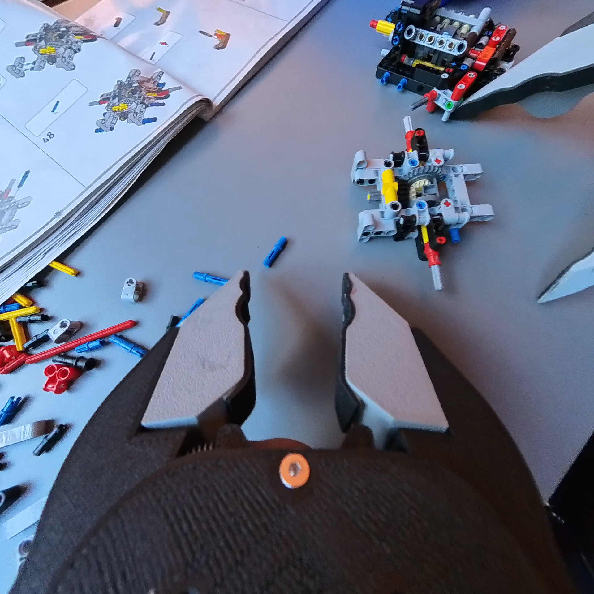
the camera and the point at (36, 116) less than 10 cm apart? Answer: No
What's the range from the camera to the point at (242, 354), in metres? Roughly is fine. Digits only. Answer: 0.08
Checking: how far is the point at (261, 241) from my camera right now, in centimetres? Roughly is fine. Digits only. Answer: 18
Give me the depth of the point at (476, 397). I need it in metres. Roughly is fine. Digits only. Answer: 0.07
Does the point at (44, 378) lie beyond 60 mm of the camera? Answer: Yes
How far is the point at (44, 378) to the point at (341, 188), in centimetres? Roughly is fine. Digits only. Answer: 23
